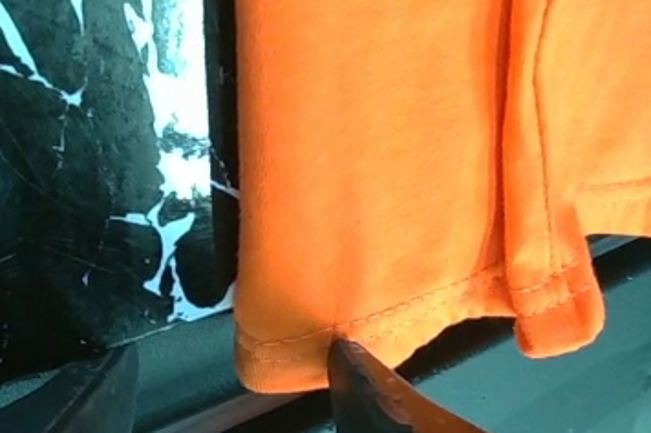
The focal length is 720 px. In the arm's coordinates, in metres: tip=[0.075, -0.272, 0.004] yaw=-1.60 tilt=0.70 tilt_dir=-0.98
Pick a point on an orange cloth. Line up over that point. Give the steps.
Orange cloth: pixel (492, 17)
Spot straight below the gripper: (227, 362)
Error right in the image ~ 0.048 m
Error up in the image ~ 0.067 m
Image right, in the arm's axes = (cos(yaw), sin(yaw)) = (cos(-1.60), sin(-1.60)) = (-0.029, -1.000)
Image up, in the arm's axes = (-sin(yaw), cos(yaw)) = (1.000, -0.029)
Move = error right * image right + error up * image up = 0.048 * (-0.029, -1.000) + 0.067 * (1.000, -0.029) = (0.066, -0.050) m
Goal = tip + move = (0.075, -0.272) + (0.066, -0.050) = (0.141, -0.322) m
Length of the move = sqrt(0.066**2 + (-0.050)**2) = 0.083 m
Lined up before moving (within 0.02 m)? 0.083 >= 0.02, so no
